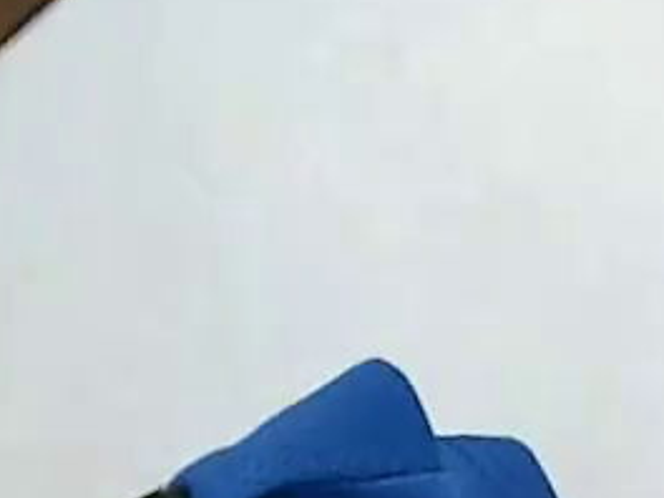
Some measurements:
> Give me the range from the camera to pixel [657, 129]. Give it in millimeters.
367
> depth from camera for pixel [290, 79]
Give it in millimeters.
397
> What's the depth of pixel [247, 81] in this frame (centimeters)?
40.0
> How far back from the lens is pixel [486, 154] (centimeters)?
37.4
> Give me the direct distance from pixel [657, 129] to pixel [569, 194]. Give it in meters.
0.033
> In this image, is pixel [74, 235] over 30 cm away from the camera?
yes
